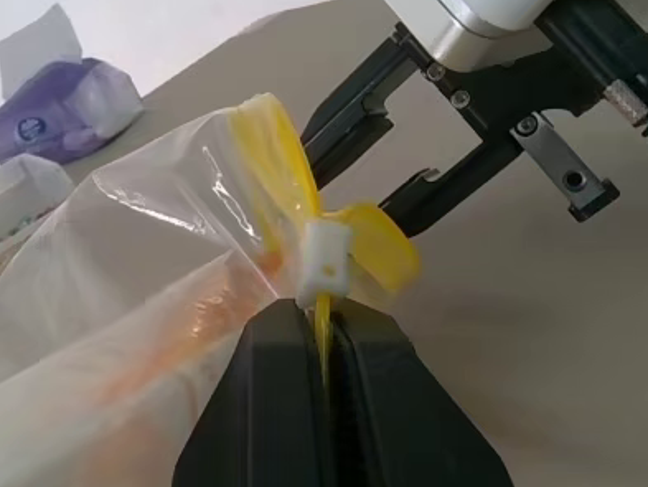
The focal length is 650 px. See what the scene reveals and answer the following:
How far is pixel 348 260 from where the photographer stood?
99mm

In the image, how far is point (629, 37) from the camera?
0.13 meters

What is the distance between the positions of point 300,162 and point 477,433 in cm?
6.2

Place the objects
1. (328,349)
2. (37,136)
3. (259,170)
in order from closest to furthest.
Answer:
(328,349), (259,170), (37,136)

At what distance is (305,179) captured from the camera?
11.4 centimetres

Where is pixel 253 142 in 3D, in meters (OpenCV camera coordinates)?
(-0.014, -0.019, 0.125)

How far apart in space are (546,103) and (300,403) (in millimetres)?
141

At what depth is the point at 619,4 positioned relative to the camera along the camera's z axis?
13.1 cm

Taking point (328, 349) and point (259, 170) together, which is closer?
point (328, 349)

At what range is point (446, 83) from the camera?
0.18 metres

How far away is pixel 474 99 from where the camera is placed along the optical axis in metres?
0.18

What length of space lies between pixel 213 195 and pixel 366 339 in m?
0.06

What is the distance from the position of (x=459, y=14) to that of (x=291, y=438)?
0.311 feet

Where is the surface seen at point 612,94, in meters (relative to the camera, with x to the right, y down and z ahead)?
(0.053, -0.027, 0.128)

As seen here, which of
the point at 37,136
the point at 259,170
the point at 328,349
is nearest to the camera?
the point at 328,349

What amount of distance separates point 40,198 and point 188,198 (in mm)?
403

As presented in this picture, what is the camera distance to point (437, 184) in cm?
20.5

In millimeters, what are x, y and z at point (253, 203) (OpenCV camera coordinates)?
(-13, -7, 124)

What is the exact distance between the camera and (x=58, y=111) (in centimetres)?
58.5

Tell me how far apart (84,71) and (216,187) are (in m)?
0.53

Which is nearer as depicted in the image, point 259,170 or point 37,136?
point 259,170

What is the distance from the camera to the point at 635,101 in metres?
0.13
